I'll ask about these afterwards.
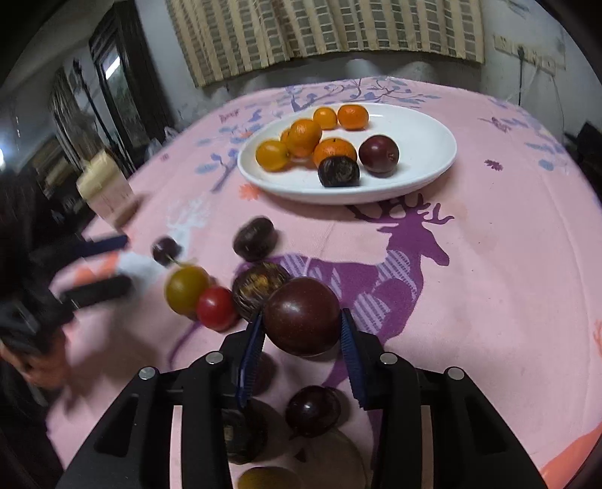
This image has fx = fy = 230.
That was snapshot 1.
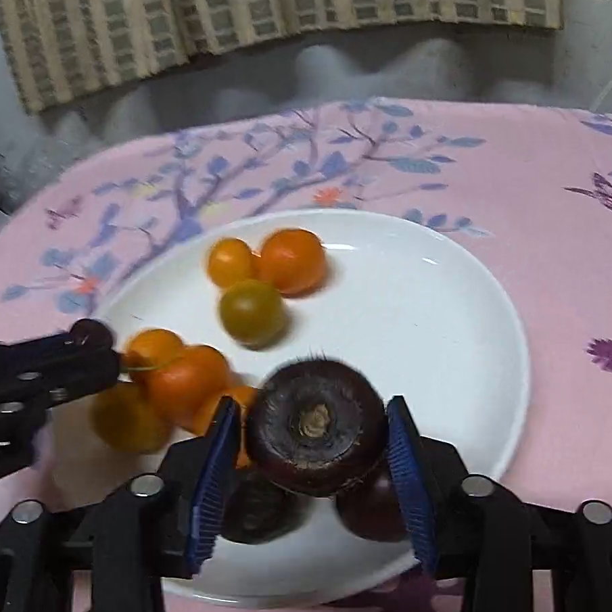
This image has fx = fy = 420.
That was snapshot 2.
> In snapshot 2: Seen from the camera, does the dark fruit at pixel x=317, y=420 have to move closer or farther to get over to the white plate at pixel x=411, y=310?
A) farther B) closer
A
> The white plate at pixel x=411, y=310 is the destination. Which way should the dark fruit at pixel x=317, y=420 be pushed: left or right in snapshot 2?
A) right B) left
A
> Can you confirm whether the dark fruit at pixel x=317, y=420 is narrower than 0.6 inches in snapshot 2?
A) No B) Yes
A
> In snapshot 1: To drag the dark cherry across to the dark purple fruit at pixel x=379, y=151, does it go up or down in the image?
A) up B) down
A
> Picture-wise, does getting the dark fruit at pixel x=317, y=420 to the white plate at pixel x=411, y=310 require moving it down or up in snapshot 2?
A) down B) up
B
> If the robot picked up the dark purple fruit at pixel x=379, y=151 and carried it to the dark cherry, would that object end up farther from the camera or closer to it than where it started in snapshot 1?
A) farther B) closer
B
